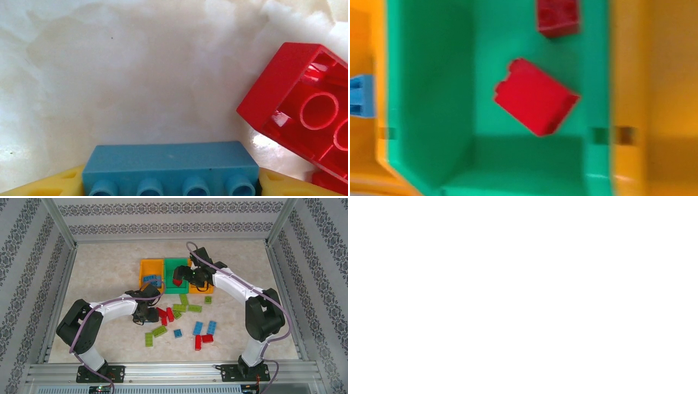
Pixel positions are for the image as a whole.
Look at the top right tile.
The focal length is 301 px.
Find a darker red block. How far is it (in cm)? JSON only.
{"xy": [558, 5], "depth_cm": 18.0}
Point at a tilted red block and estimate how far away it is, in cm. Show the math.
Position in the image: (534, 98)
Edge pixels: (518, 120), (549, 75)
Apparent size = sqrt((549 - 518)^2 + (120 - 75)^2) = 55 px
Physical size ≈ 3.2 cm
Depth = focal length * physical size / apparent size = 301 * 3.2 / 55 = 17.5 cm
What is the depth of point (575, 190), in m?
0.17
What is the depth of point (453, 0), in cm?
21.1
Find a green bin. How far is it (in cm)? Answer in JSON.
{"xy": [431, 94], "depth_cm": 19.3}
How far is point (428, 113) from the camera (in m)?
0.19
